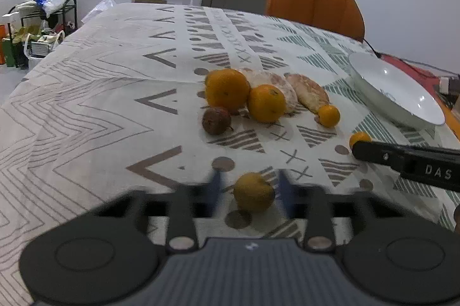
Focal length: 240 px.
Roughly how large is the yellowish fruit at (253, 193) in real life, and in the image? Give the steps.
True size ≈ 2.6 cm
Edges: (235, 200), (272, 186)
Apparent size = √((272 - 235)² + (200 - 186)²) = 40 px
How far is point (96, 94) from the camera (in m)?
0.205
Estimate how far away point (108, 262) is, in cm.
4.4
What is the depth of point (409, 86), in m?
0.399
